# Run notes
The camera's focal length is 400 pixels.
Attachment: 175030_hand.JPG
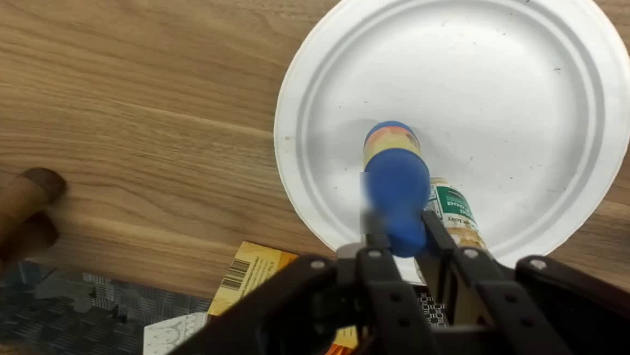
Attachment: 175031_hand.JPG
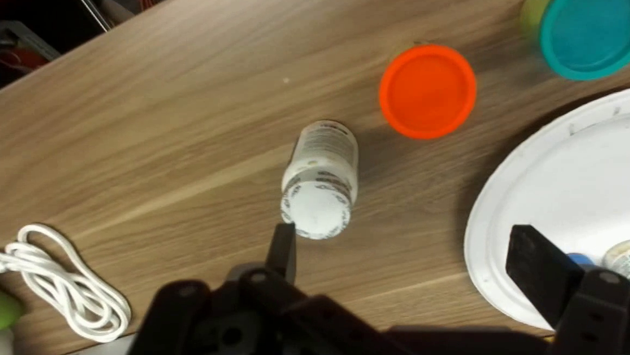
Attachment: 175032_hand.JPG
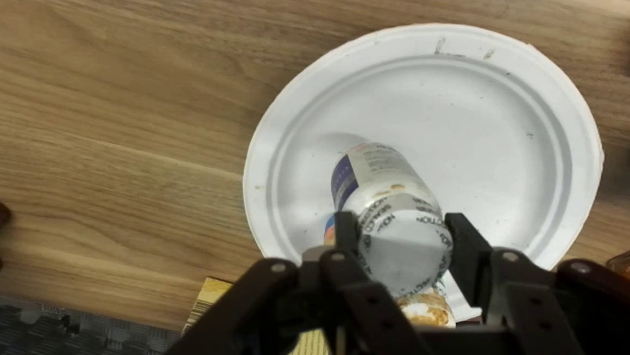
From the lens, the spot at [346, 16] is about 22.1 cm away.
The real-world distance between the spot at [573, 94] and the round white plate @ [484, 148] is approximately 5.6 cm.
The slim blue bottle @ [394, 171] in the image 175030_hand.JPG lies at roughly 18.3 cm from the camera.
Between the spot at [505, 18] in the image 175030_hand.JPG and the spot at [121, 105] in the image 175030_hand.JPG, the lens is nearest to the spot at [505, 18] in the image 175030_hand.JPG.
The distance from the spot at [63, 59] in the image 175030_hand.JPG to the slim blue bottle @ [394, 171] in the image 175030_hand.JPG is 24.6 cm.
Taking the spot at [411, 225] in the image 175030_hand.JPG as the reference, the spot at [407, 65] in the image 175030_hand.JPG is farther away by 9.4 cm.
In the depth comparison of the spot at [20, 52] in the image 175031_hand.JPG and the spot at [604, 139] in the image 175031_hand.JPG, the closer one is the spot at [604, 139] in the image 175031_hand.JPG.
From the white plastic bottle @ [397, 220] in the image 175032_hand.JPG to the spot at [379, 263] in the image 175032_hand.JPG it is 2.0 cm.
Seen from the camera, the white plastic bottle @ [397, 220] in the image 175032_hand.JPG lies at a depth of 14.7 cm.
